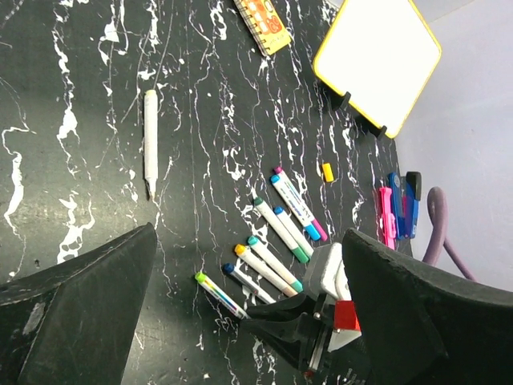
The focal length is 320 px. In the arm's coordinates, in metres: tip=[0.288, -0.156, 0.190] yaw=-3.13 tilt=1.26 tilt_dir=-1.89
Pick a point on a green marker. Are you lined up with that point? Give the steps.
Green marker: pixel (262, 208)
Where the gripper would land if lowered vertically: (106, 252)
Gap right in the picture ≈ 0.184 m
Gap up in the picture ≈ 0.066 m
Picture right, in the arm's axes = (cos(yaw), sin(yaw)) = (cos(-3.13), sin(-3.13)) = (-1.000, -0.012)
Picture up, in the arm's axes = (-sin(yaw), cos(yaw)) = (0.012, -1.000)
Move = gap right * picture right + gap up * picture up = 0.184 * (-1.000, -0.012) + 0.066 * (0.012, -1.000) = (-0.183, -0.068) m
New position = tip + move = (0.288, -0.156) + (-0.183, -0.068) = (0.105, -0.224) m
Distance to move = sqrt((-0.183)^2 + (-0.068)^2) = 0.195 m
Lined up (within 0.02 m)? 0.195 >= 0.02, so no
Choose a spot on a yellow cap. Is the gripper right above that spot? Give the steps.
Yellow cap: pixel (326, 168)
Where the gripper would land if lowered vertically: (106, 252)
Gap right in the picture ≈ 0.333 m
Gap up in the picture ≈ 0.154 m
Picture right, in the arm's axes = (cos(yaw), sin(yaw)) = (cos(-3.13), sin(-3.13)) = (-1.000, -0.012)
Picture up, in the arm's axes = (-sin(yaw), cos(yaw)) = (0.012, -1.000)
Move = gap right * picture right + gap up * picture up = 0.333 * (-1.000, -0.012) + 0.154 * (0.012, -1.000) = (-0.331, -0.158) m
New position = tip + move = (0.288, -0.156) + (-0.331, -0.158) = (-0.043, -0.314) m
Distance to move = sqrt((-0.331)^2 + (-0.158)^2) = 0.367 m
Lined up (within 0.02 m)? 0.367 >= 0.02, so no
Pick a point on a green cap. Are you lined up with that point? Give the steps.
Green cap: pixel (200, 277)
Where the gripper would land if lowered vertically: (106, 252)
Gap right in the picture ≈ 0.096 m
Gap up in the picture ≈ -0.020 m
Picture right, in the arm's axes = (cos(yaw), sin(yaw)) = (cos(-3.13), sin(-3.13)) = (-1.000, -0.012)
Picture up, in the arm's axes = (-sin(yaw), cos(yaw)) = (0.012, -1.000)
Move = gap right * picture right + gap up * picture up = 0.096 * (-1.000, -0.012) + (-0.020) * (0.012, -1.000) = (-0.096, 0.019) m
New position = tip + move = (0.288, -0.156) + (-0.096, 0.019) = (0.192, -0.137) m
Distance to move = sqrt((-0.096)^2 + 0.019^2) = 0.098 m
Lined up (within 0.02 m)? 0.098 >= 0.02, so no
